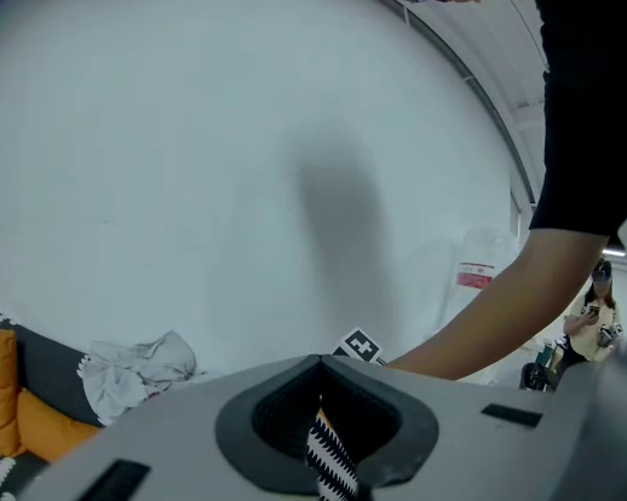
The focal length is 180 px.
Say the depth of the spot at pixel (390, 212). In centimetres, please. 59.0 centimetres, roughly.
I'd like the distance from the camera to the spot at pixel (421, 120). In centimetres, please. That's 64.5 centimetres.
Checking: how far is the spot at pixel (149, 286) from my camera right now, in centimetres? Maybe 35.5 centimetres.
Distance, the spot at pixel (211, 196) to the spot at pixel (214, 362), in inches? It's about 17.2 inches.
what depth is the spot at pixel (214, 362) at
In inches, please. 16.4 inches or so.
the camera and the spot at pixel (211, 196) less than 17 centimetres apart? No.
